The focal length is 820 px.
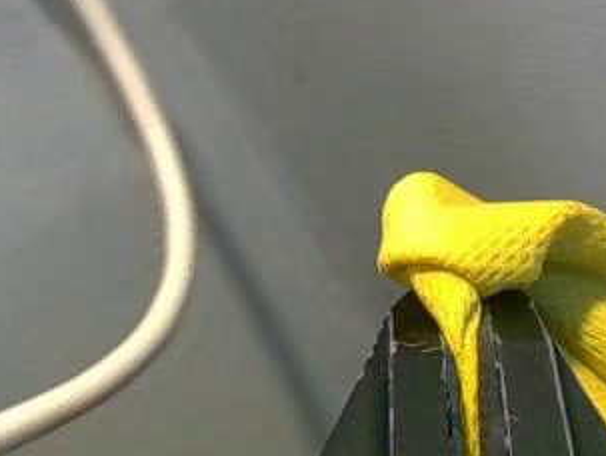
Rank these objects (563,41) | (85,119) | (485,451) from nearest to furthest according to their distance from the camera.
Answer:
(485,451) → (563,41) → (85,119)

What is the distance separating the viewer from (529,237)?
97 mm

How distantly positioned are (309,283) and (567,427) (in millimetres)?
627

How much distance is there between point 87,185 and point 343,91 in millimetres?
191

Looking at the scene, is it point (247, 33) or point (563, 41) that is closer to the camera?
point (563, 41)

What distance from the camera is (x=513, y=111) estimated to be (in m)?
0.52

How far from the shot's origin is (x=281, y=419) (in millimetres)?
675

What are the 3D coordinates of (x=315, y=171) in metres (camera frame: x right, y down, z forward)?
(0.009, -0.046, 0.652)

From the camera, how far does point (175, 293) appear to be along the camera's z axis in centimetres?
44.9

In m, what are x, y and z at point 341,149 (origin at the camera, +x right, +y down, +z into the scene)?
(0.029, -0.061, 0.625)

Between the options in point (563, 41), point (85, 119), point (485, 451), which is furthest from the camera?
point (85, 119)

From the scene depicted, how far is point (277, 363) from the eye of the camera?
2.217 feet

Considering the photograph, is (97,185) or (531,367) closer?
(531,367)

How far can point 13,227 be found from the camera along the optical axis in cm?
53.0

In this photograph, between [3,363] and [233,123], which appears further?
[233,123]

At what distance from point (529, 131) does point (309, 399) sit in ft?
1.00

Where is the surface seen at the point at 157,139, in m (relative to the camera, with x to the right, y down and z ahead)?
(-0.085, -0.052, 0.479)

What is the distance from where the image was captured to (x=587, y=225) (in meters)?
0.10

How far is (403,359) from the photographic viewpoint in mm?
89

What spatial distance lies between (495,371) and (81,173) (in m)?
0.51

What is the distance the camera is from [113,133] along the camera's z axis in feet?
1.91

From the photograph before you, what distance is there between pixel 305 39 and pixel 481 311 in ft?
1.66

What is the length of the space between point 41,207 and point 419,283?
482mm
